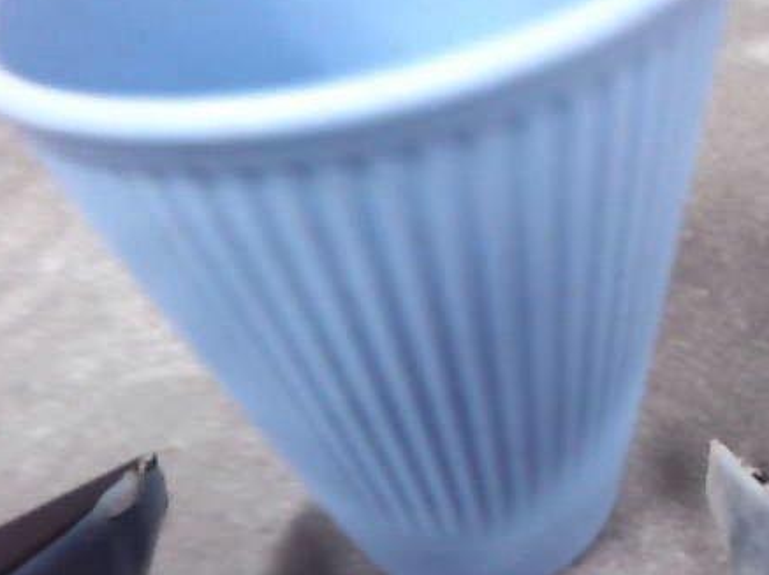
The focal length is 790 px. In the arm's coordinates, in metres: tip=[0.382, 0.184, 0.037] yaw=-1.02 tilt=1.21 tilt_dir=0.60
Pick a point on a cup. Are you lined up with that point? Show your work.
Cup: at (380, 240)
Going straight down, the gripper lands at: (458, 551)
Error right in the image ≈ 0.002 m
Error up in the image ≈ -0.027 m (measured in the arm's xy plane; from this camera angle, the point appears above the landing spot)
Image right, in the arm's axes = (cos(yaw), sin(yaw)) = (cos(-1.02), sin(-1.02)) = (0.523, -0.852)
Image up, in the arm's axes = (-sin(yaw), cos(yaw)) = (0.852, 0.523)
Move = error right · image right + error up · image up = 0.002 · (0.523, -0.852) + (-0.027) · (0.852, 0.523) = (-0.022, -0.016) m
Target = tip + move = (0.382, 0.184) + (-0.022, -0.016) = (0.360, 0.168) m
Length of the move = √((-0.022)² + (-0.016)²) = 0.027 m
Lined up (within 0.02 m)? 0.027 ≥ 0.02, so no
